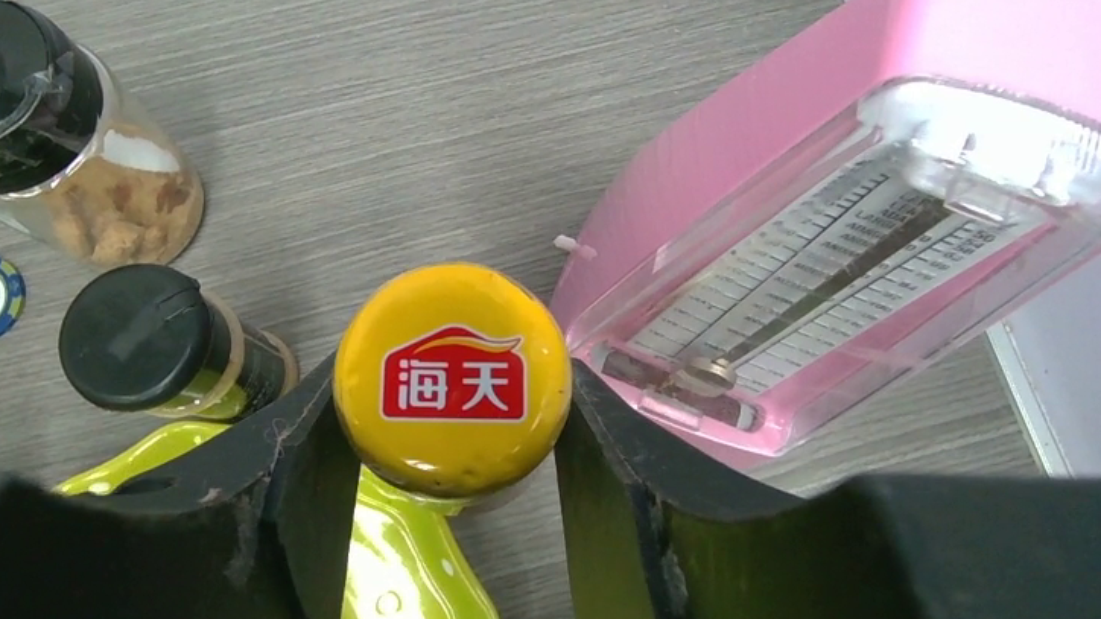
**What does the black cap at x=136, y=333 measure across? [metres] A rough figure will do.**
I'd put it at 0.04 m.

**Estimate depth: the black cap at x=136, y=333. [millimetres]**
The depth is 176 mm.

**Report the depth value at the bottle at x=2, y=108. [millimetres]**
It's roughly 187 mm from the lens.

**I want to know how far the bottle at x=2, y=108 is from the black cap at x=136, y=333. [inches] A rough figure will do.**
The distance is about 3 in.

